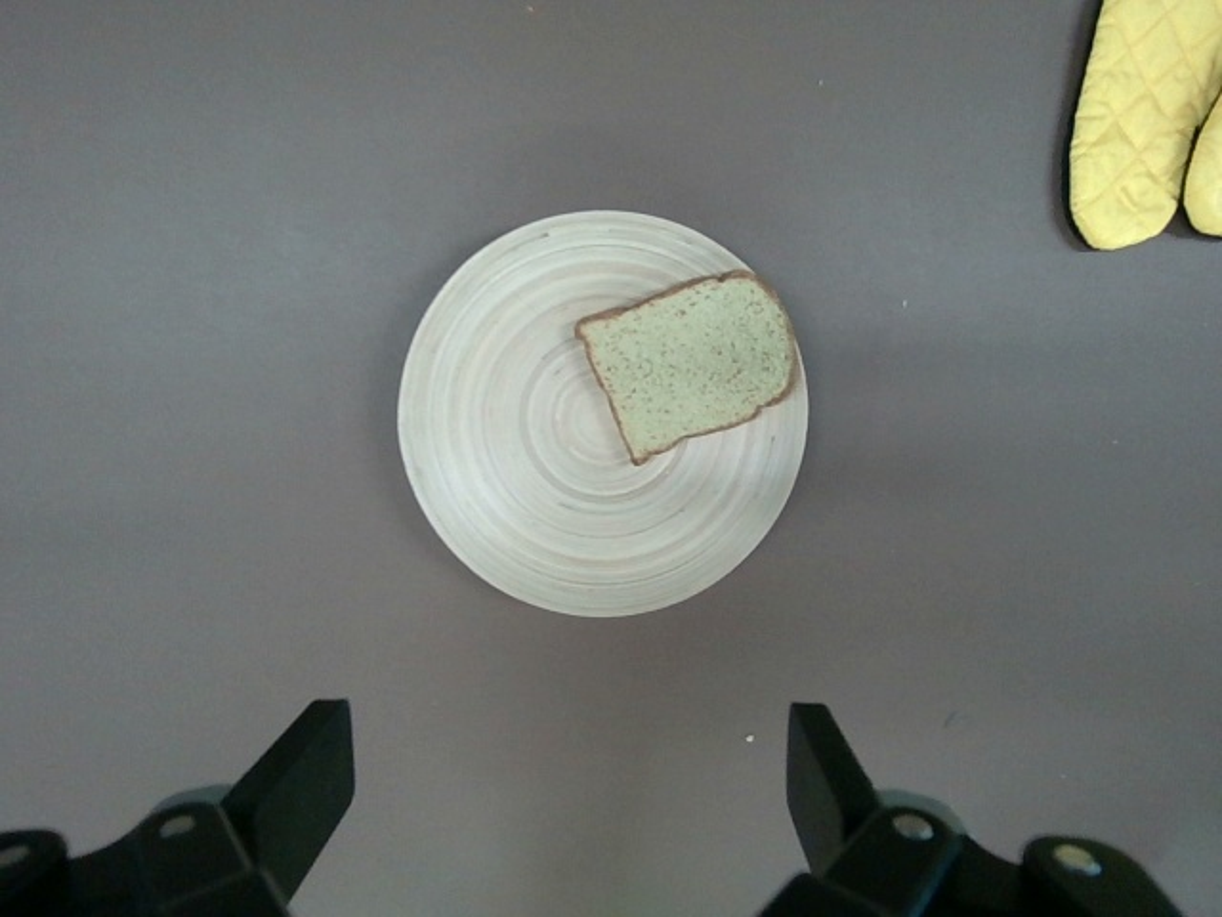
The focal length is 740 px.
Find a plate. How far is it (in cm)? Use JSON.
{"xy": [524, 478], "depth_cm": 57.6}
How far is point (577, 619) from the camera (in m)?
0.618
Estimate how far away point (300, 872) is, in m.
0.126
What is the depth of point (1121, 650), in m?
0.677
